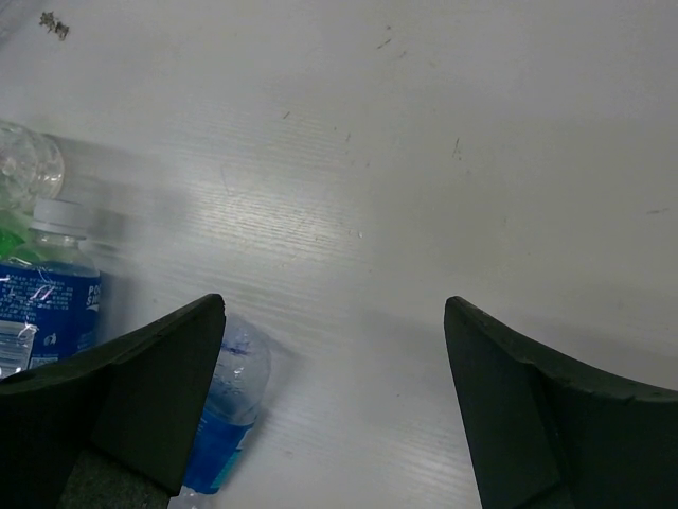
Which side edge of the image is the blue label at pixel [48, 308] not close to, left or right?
right

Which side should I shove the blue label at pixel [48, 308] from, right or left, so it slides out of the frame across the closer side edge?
right

